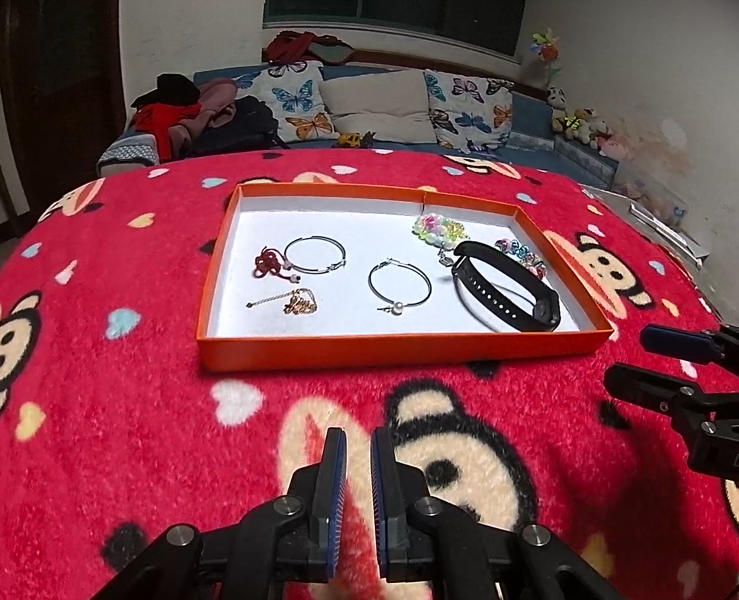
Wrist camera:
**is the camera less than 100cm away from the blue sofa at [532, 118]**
No

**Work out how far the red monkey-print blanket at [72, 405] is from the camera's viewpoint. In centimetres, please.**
15.5cm

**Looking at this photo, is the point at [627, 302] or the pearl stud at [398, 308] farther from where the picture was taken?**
The point at [627, 302]

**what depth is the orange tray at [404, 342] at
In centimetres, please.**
19.7cm

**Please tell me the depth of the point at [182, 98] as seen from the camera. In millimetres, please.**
1141mm

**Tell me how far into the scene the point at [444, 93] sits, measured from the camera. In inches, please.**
65.2in

